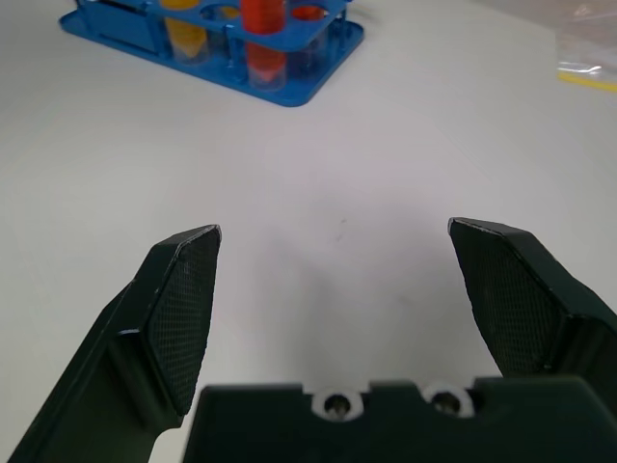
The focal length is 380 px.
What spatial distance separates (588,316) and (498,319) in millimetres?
20

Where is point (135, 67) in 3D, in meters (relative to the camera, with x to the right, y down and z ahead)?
(-0.132, -0.129, 0.296)

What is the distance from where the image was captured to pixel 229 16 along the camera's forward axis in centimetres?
26.1

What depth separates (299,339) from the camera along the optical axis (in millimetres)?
163

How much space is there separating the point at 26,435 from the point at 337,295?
0.448ft

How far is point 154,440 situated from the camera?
68 mm

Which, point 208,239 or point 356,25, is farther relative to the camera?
point 356,25

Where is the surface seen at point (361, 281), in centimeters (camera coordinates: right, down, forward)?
(2.7, 2.3, 18.1)

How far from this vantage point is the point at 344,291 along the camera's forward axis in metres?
0.18

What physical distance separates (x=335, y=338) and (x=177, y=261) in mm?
105

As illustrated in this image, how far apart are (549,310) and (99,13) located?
354mm

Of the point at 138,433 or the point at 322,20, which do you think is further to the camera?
the point at 322,20

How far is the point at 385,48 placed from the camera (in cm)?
32.1

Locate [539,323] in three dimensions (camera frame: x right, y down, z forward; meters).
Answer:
(0.041, 0.016, 0.067)

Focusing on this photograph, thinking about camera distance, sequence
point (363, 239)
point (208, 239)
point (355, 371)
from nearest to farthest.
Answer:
point (208, 239), point (355, 371), point (363, 239)

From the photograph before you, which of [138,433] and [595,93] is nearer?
[138,433]

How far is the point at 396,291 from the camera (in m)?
0.18

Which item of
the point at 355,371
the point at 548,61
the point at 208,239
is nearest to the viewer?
the point at 208,239

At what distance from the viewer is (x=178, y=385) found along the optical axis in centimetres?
7.0

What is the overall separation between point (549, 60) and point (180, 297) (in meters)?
0.37

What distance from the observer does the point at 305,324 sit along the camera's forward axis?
167 mm

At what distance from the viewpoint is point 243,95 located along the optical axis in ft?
0.91

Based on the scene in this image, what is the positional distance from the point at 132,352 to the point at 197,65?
0.900 ft
